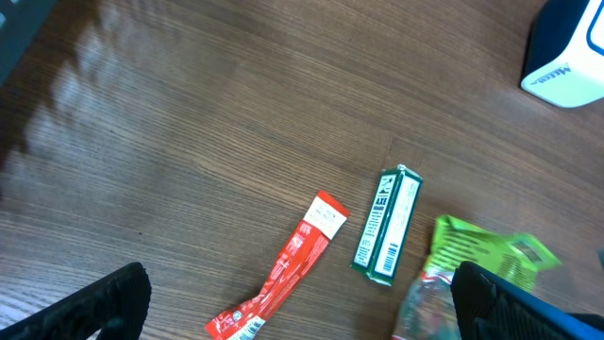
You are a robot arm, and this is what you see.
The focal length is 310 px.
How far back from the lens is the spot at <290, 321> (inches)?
~10.2 inches

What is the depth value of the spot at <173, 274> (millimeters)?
~238 millimeters

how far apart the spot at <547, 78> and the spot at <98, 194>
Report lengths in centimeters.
~45.0 centimeters

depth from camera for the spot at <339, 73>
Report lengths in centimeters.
~29.6 centimeters

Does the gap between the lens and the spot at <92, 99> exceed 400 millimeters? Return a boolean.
False

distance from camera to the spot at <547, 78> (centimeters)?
~33.1 centimeters

